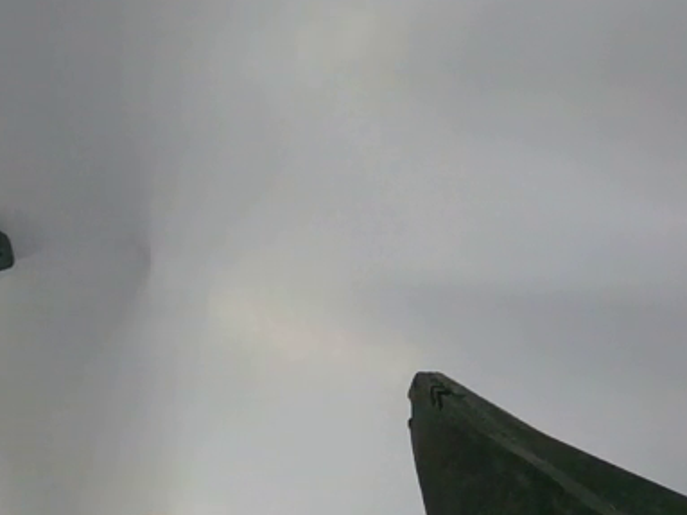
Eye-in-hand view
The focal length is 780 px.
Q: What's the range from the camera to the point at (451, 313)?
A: around 11.5 inches
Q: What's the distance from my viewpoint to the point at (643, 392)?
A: around 11.1 inches
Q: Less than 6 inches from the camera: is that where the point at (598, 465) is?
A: yep
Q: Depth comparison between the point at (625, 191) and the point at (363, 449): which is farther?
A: the point at (363, 449)
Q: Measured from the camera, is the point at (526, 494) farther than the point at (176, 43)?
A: nope
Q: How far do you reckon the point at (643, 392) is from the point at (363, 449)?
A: around 4.0 inches
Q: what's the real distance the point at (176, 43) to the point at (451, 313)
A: around 5.7 inches
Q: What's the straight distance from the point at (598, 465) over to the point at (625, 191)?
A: around 7.2 inches
